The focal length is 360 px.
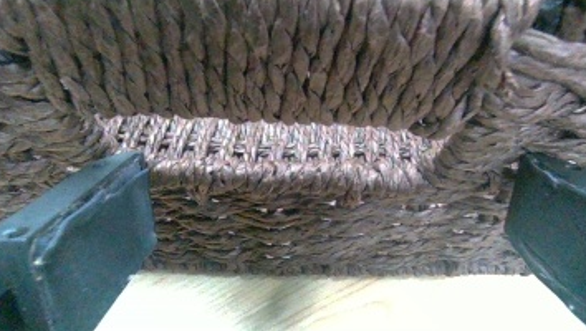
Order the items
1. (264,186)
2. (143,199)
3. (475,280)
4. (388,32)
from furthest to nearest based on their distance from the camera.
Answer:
(475,280) > (264,186) > (143,199) > (388,32)

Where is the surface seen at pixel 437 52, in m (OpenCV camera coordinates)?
(0.026, -0.021, 0.064)

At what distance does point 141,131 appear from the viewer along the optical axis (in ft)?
0.641

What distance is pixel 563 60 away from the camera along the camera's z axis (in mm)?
65

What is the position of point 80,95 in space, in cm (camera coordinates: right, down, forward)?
(-4.3, -1.4, 7.5)

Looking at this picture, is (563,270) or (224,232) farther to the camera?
(224,232)

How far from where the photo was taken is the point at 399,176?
4.30 inches

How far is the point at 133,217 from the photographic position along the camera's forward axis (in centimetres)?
8.0

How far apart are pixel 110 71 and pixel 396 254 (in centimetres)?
11.7

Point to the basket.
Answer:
[287,78]

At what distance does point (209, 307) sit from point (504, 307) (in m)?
0.122

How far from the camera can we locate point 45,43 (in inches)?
2.60

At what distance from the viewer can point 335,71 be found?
0.222 ft

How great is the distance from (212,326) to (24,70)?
0.108m

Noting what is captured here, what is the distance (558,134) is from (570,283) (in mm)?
31

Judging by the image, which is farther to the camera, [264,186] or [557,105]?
[264,186]

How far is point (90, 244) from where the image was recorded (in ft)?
0.220

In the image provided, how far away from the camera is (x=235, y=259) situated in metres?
0.146
